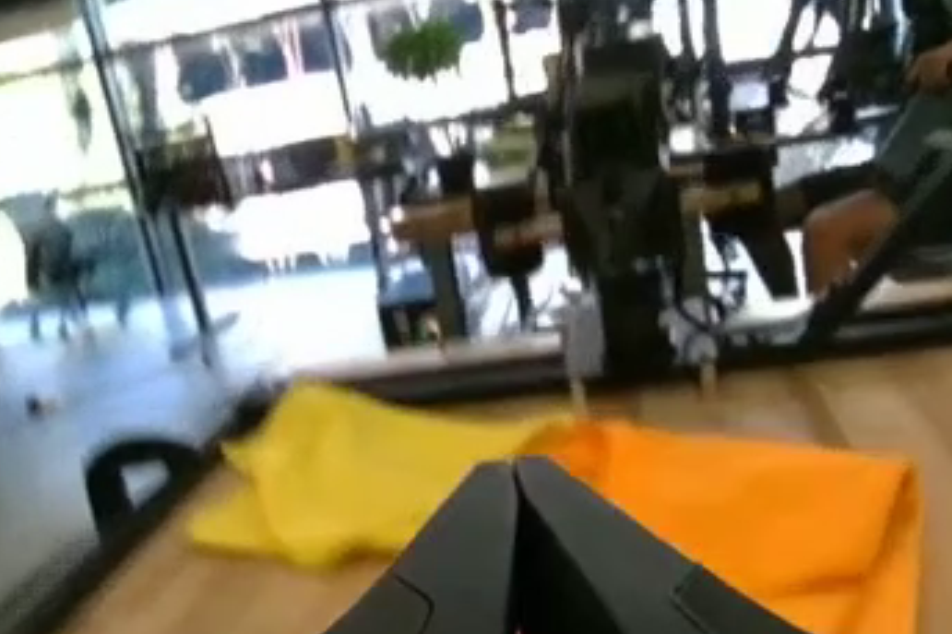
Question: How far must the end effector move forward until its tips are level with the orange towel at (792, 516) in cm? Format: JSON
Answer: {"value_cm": 30.2}

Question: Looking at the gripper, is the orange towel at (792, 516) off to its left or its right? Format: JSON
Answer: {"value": "right"}

